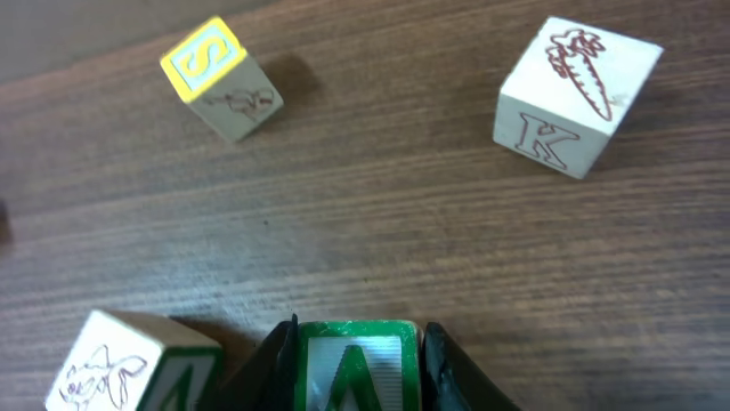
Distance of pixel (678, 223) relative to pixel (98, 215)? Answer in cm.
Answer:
Approximately 21.9 centimetres.
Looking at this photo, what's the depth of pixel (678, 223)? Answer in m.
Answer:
I'd say 0.107 metres.
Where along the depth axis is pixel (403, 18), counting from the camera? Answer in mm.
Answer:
Around 162 millimetres.
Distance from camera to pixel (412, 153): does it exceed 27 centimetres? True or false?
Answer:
false
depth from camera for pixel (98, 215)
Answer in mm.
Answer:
That's 165 millimetres.
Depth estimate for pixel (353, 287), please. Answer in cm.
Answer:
Looks like 12.4 centimetres.
